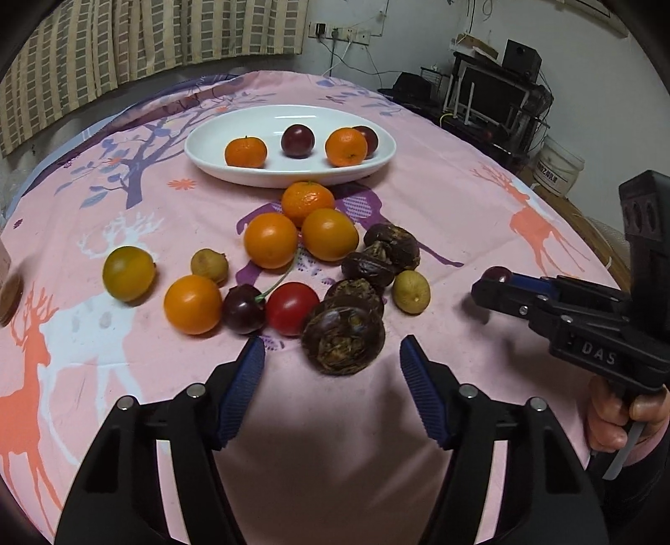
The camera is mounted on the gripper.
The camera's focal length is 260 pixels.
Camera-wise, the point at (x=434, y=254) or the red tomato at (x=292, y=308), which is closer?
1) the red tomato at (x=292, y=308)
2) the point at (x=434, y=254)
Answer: 1)
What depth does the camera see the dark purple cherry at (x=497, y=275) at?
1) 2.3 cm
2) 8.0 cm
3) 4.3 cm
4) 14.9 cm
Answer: 4)
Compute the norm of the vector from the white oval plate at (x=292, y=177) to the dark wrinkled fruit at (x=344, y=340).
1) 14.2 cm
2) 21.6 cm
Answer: 1)
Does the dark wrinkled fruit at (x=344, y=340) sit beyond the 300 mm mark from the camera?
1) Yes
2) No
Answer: 2)
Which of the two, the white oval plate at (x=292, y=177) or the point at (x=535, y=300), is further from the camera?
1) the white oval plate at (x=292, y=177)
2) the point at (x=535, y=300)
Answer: 1)
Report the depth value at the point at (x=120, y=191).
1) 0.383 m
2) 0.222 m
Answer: 2)
